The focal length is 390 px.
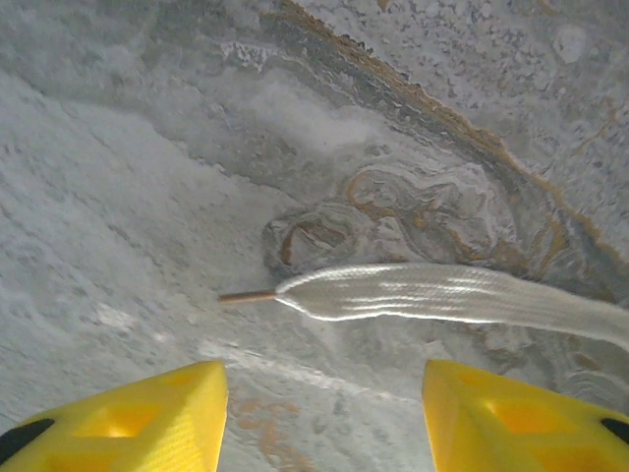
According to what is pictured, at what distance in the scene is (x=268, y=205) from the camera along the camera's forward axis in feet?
0.371

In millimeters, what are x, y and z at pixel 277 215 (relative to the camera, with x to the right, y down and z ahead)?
(-12, -6, 114)

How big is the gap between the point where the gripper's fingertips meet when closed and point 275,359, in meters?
0.037

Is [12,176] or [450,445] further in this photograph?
[12,176]

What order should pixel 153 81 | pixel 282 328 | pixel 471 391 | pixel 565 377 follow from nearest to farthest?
pixel 471 391 → pixel 153 81 → pixel 282 328 → pixel 565 377

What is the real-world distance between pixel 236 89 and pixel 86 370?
0.095 meters

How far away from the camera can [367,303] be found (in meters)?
0.123

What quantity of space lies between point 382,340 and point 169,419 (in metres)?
0.081

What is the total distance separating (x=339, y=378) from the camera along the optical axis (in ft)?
0.433

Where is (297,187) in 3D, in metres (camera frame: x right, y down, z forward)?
(-0.006, -0.014, 0.113)

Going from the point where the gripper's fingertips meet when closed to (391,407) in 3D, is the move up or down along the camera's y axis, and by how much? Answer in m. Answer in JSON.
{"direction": "down", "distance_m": 0.027}

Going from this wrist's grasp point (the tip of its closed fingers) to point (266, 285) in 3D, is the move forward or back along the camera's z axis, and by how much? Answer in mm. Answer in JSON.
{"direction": "forward", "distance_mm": 27}

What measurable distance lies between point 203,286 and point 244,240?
1.9 cm

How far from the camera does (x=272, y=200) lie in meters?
0.113

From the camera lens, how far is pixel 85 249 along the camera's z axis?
10.8 cm

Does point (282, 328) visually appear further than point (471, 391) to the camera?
Yes

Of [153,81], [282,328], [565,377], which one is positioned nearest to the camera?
[153,81]

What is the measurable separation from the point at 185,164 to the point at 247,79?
29 millimetres

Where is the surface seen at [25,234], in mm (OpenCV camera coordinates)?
(-81, -1, 105)

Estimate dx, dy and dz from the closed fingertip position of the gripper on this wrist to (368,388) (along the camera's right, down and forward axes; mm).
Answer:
(16, 18, 42)

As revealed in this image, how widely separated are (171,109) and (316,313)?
0.073 meters

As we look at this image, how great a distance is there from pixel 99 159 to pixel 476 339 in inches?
5.23

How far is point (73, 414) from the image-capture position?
0.217ft

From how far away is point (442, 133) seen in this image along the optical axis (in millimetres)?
116

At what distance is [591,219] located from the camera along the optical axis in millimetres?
132

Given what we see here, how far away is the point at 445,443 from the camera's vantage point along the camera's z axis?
0.257 feet

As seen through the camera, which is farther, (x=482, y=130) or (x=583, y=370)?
(x=583, y=370)
